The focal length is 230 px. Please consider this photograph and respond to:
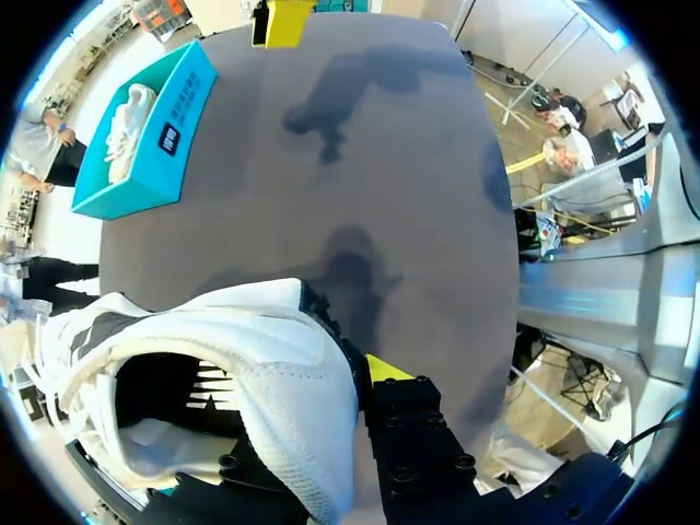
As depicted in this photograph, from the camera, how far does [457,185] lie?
35.6 centimetres

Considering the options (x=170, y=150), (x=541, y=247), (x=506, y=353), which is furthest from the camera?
(x=541, y=247)

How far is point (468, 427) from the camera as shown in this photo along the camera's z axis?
0.34 m

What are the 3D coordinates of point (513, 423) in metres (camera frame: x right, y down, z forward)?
(1.261, 1.188, 1.113)

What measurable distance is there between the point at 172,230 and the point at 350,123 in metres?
0.39

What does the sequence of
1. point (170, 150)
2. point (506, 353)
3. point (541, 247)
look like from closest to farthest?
point (170, 150) < point (506, 353) < point (541, 247)

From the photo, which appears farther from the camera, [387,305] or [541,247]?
[541,247]

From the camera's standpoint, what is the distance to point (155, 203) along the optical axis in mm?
326

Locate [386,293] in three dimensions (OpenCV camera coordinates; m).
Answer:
(0.059, 0.039, 0.348)

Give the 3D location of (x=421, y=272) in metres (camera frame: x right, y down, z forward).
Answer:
(0.115, 0.008, 0.350)

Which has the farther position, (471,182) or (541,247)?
(541,247)

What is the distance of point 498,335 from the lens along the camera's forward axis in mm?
348

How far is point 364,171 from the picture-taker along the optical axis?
0.35 metres

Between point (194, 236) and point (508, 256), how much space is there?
57.1 centimetres

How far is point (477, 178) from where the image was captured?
1.172 feet

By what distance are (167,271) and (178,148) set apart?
0.789 feet

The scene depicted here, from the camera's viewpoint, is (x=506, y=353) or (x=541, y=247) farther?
(x=541, y=247)

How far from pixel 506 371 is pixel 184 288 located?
633mm

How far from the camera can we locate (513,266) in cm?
35.3

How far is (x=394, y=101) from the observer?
0.36m

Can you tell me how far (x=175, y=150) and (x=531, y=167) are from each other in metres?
1.94

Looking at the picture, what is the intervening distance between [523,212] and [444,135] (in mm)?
714

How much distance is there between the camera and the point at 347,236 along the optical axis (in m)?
0.35
